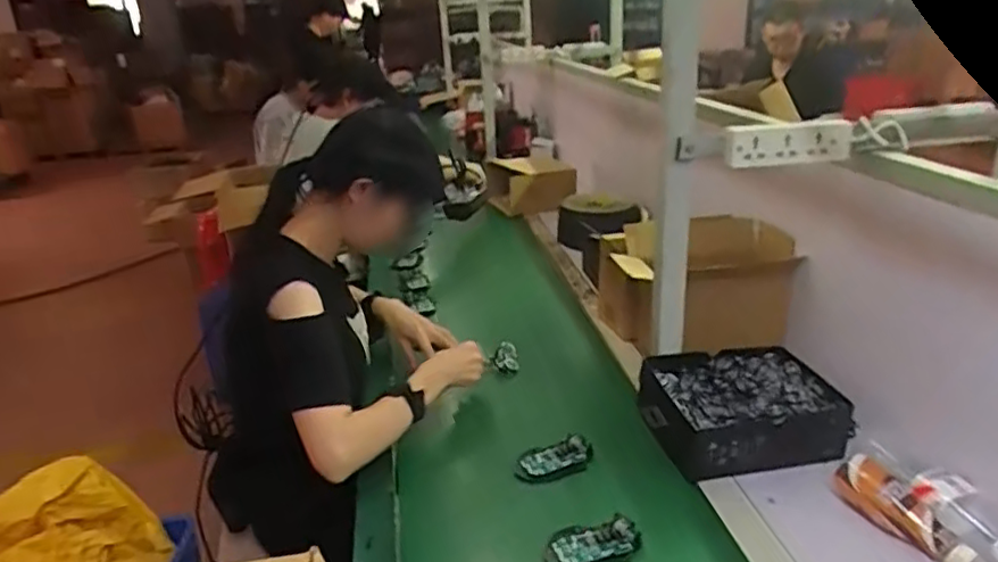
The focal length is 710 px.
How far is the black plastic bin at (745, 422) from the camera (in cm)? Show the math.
Opposite edges: (646, 425), (844, 395)
Physical span ~ 28.7 cm
Apparent span = sqrt((844 - 646)**2 + (425 - 395)**2) = 200 px
Distance from the camera = focal length * physical span / apparent span = 710 * 28.7 / 200 = 101.9 cm
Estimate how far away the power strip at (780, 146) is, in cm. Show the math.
Opposite edges: (723, 150), (853, 140)
Physical span ~ 17.5 cm
Apparent span = sqrt((853 - 723)**2 + (150 - 140)**2) = 130 px
Distance from the camera = focal length * physical span / apparent span = 710 * 17.5 / 130 = 95.6 cm
